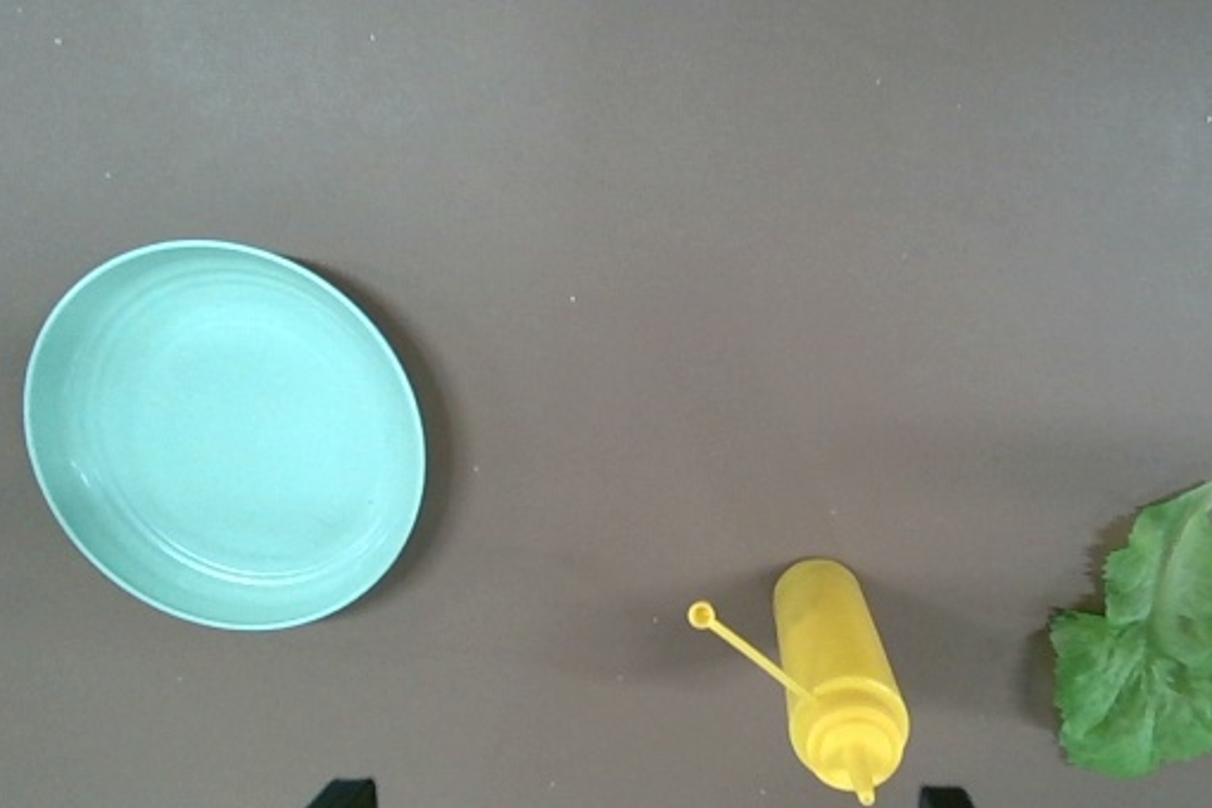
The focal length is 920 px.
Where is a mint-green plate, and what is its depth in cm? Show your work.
Location: (222, 419)
Opposite edges: (77, 287), (372, 583)
Size in pixels = √((372 − 77)² + (583 − 287)²) = 418 px
True size ≈ 19.8 cm
Distance from the camera = focal length × true size ÷ size in pixels = 920 × 19.8 ÷ 418 = 43.6 cm
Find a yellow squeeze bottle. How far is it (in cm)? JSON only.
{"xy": [849, 723], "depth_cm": 35.2}
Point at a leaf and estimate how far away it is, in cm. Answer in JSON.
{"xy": [1151, 676], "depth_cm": 49.9}
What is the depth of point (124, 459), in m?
0.476
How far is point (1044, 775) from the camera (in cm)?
52.9
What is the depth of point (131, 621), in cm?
50.8
